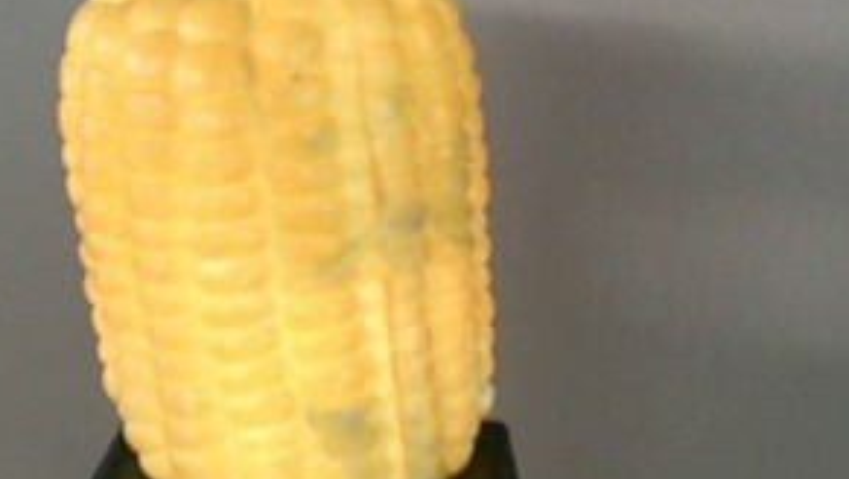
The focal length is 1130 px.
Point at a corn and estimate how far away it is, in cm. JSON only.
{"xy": [266, 112], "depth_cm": 11.8}
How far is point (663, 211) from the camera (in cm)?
24.3
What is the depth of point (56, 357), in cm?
25.9
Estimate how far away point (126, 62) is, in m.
0.120
